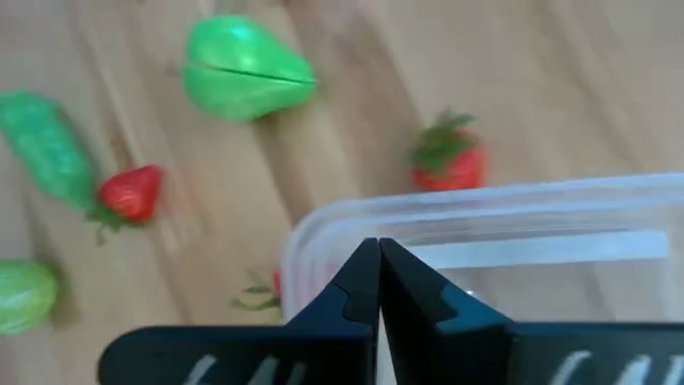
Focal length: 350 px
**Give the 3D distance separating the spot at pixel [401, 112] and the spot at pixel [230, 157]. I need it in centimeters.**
9.7 cm

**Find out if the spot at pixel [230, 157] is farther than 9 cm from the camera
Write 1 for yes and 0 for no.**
1

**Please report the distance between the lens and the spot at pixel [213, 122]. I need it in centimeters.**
19.7 cm

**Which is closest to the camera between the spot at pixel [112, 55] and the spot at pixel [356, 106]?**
The spot at pixel [356, 106]

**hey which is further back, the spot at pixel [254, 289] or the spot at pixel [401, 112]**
The spot at pixel [254, 289]

